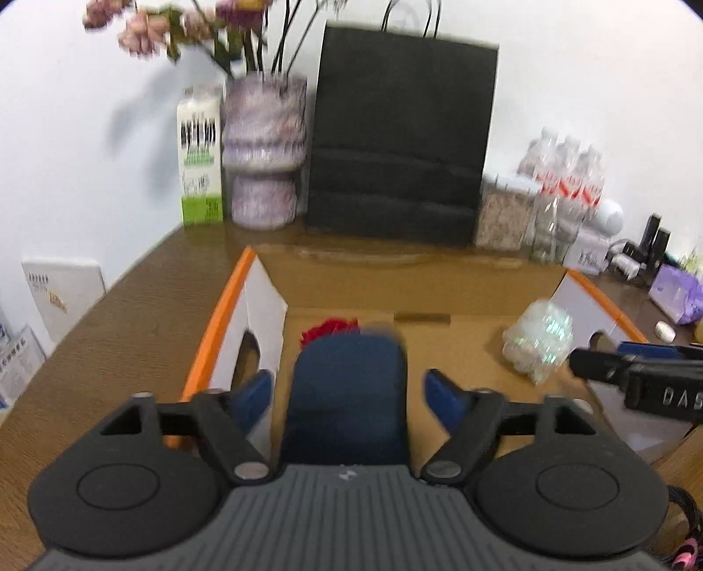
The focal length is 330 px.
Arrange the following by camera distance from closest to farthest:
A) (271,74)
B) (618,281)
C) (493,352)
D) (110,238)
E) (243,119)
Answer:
(493,352)
(271,74)
(243,119)
(618,281)
(110,238)

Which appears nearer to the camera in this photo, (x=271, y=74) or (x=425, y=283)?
(x=425, y=283)

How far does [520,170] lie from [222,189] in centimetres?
54.3

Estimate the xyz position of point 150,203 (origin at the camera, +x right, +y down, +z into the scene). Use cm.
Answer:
(-42.6, -19.6, 59.4)

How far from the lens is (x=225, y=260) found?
15.99 inches

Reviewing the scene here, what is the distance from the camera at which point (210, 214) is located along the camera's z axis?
510 millimetres

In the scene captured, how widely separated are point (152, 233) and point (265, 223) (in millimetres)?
335

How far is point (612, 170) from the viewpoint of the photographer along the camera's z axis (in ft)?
1.672

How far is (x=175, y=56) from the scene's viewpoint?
1.024 ft

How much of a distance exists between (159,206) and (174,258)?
0.293 meters

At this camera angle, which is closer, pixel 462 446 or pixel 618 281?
pixel 462 446

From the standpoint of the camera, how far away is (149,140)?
524 mm

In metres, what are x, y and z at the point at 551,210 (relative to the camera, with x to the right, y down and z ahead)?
(0.351, -0.145, 0.477)

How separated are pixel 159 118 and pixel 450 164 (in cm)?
55.1

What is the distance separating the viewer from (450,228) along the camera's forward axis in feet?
1.594

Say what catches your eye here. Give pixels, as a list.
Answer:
- red artificial flower (327,330)

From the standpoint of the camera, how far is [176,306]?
312 millimetres

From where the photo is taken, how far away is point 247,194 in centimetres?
47.8
